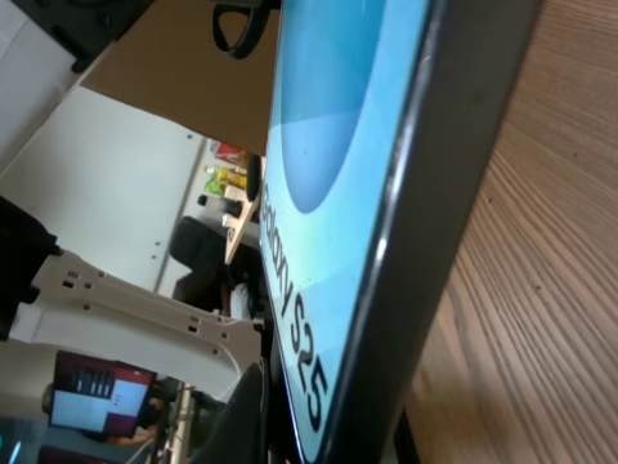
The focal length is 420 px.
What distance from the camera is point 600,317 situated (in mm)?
275

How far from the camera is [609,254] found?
281 mm

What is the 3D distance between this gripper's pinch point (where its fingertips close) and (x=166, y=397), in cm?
183.7

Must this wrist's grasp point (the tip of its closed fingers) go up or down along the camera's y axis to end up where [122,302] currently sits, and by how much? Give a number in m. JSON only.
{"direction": "down", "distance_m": 0.023}

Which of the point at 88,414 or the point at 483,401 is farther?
the point at 88,414

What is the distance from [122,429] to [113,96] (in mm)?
1513

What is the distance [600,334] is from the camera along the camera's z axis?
0.892ft

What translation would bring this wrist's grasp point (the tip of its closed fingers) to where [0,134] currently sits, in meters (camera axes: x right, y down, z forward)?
(-0.159, -0.087, 0.118)

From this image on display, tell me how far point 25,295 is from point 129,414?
162.9cm

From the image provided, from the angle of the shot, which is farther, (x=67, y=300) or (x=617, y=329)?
(x=67, y=300)

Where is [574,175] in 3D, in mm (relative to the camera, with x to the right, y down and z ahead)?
(198, -42, 322)

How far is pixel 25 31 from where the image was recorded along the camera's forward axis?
18.0 cm

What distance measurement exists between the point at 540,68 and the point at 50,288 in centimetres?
45.6

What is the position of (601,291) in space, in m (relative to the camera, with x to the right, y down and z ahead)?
(0.188, 0.039, 0.279)

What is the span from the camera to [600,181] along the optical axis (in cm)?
30.2

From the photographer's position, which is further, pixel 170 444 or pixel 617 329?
pixel 170 444

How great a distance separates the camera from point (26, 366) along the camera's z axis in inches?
120.07

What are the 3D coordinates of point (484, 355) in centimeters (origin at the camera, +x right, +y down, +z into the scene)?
(14.5, 10.2, 35.3)

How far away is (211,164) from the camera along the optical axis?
8.523ft

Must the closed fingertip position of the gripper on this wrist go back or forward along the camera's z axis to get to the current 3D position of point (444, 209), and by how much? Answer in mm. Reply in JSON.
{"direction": "back", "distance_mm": 59}

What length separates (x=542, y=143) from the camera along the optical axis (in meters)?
0.359

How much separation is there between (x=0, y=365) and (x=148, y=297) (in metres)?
3.582

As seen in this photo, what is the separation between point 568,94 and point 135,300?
0.395 metres

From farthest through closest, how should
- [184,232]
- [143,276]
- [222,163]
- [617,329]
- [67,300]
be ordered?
[143,276] → [184,232] → [222,163] → [67,300] → [617,329]

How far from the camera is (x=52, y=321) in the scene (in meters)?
0.304

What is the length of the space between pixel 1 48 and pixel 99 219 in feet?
9.356

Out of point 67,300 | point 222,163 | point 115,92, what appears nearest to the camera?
point 67,300
